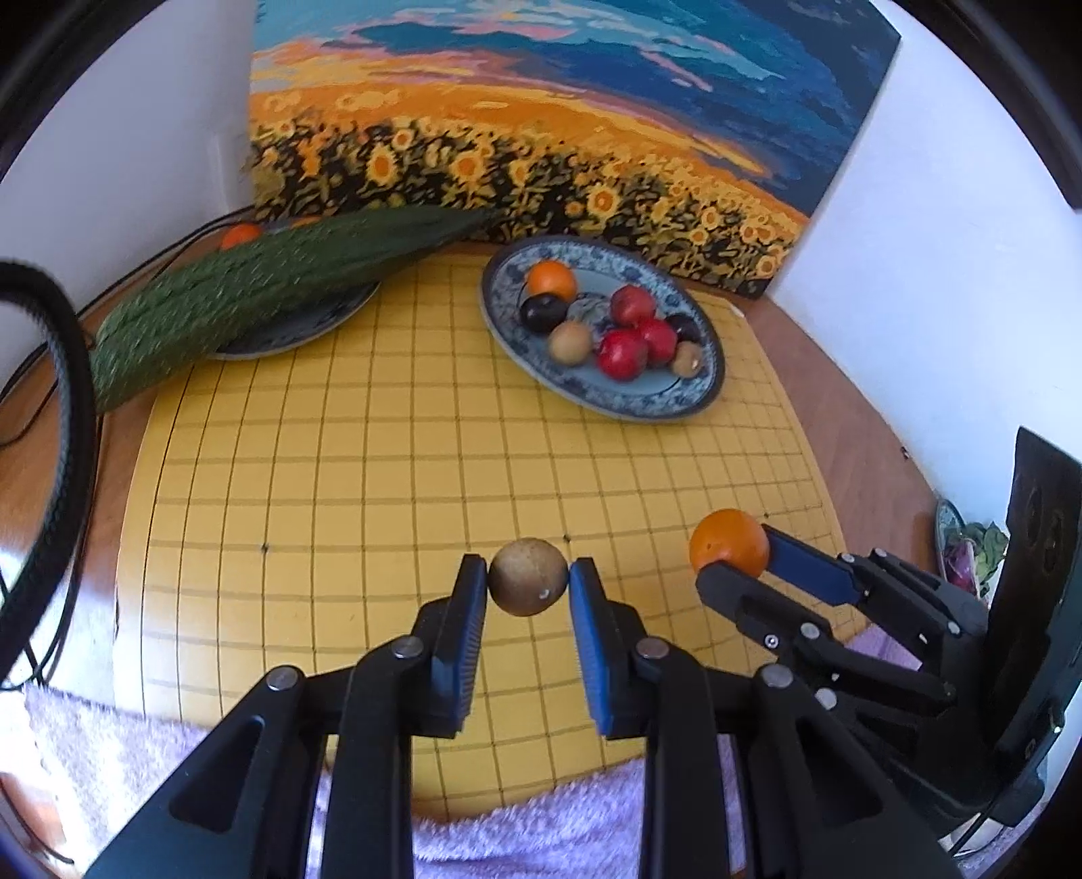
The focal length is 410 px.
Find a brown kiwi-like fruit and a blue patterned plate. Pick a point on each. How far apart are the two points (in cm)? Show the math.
Brown kiwi-like fruit: pixel (527, 572), depth ≈ 11.4 cm
Blue patterned plate: pixel (602, 270), depth ≈ 30.1 cm
Difference in the image plane ≈ 19.4 cm
Depth difference = 30.1 - 11.4 = 18.7 cm
Straight-line distance = √(difference in the image plane² + depth difference²) = √(19.4² + 18.7²) = 26.9 cm
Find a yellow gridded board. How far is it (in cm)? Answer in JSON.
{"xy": [313, 492], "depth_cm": 17.6}
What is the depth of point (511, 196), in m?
0.271
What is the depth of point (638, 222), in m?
0.300
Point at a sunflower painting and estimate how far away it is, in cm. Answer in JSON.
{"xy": [685, 132], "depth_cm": 22.6}
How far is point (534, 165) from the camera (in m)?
0.250
